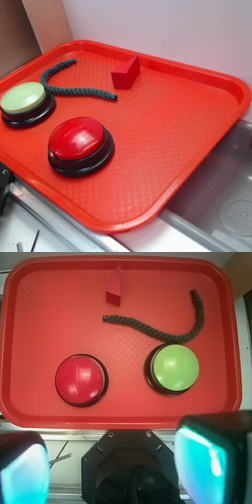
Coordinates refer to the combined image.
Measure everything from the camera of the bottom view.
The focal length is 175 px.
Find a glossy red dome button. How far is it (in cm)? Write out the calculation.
Location: (80, 380)
Edges: (62, 361), (100, 399)
Apparent size = √((100 − 62)² + (399 − 361)²) = 54 px
Actual size ≈ 8.1 cm
Depth = focal length × actual size / apparent size = 175 × 8.1 / 54 = 26.2 cm
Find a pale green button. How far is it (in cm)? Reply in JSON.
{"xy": [173, 368], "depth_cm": 26.1}
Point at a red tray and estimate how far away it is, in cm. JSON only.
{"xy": [32, 309], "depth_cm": 30.3}
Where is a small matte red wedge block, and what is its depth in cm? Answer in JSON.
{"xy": [114, 290], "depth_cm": 28.1}
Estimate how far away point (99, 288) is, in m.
0.306
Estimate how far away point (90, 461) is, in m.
0.242
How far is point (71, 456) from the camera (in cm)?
28.6
